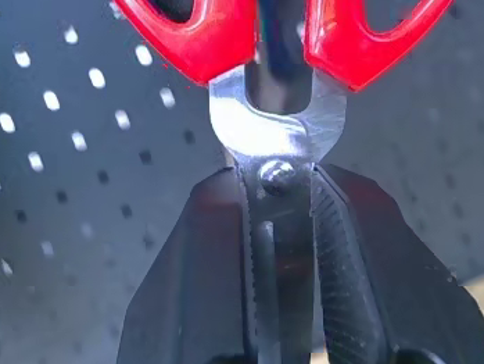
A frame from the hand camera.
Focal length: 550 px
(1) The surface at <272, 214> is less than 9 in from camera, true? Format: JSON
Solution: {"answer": true}
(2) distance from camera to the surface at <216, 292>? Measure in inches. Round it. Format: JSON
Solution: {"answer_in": 3}
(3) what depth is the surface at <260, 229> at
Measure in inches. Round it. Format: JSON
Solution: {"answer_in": 4}
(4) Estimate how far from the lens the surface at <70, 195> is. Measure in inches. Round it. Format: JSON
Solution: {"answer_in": 11}
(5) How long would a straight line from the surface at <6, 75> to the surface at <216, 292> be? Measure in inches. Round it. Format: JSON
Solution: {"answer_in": 8}
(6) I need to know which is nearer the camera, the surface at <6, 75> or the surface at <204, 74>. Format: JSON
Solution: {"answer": "surface at <204, 74>"}
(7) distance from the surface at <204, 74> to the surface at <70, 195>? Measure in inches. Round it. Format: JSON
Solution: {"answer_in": 8}
